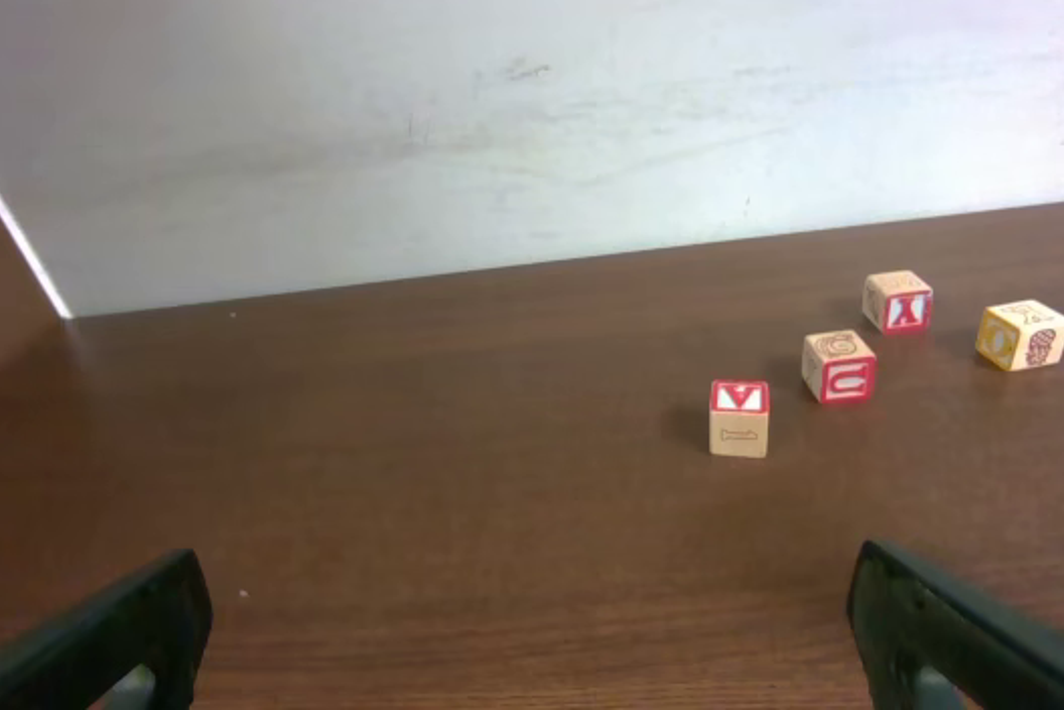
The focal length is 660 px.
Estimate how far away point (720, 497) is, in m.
0.338
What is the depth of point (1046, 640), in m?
0.067
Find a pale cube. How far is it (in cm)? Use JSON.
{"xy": [897, 303], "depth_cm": 43.2}
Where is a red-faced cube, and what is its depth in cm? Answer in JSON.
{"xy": [740, 416], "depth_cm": 34.7}
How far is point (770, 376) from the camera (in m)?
0.422
